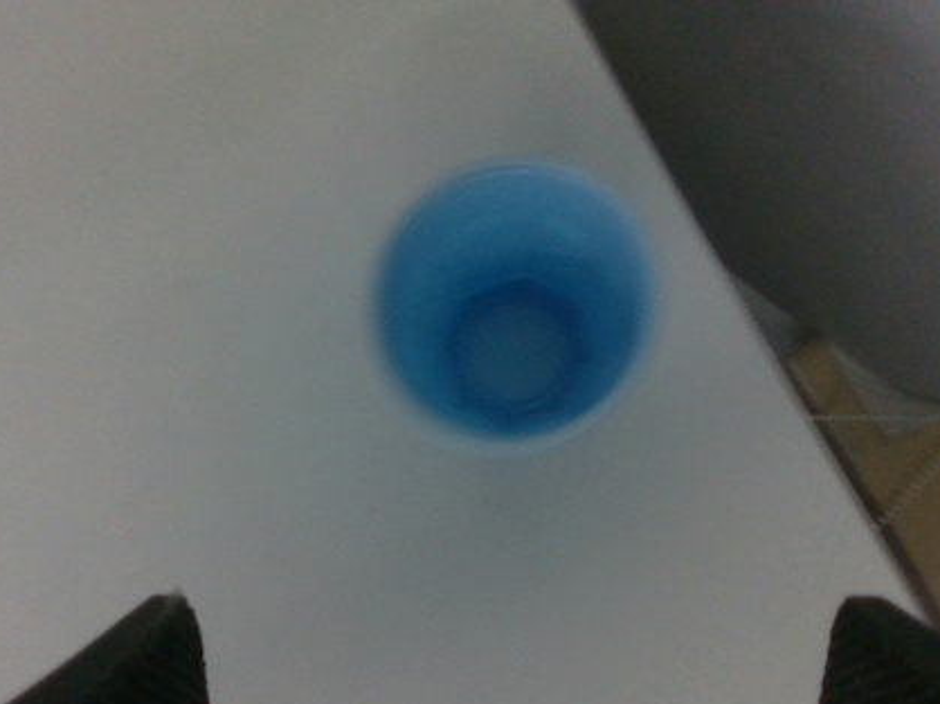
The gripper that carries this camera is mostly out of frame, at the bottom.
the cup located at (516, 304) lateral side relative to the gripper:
Right.
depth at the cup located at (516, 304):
31.6 centimeters.
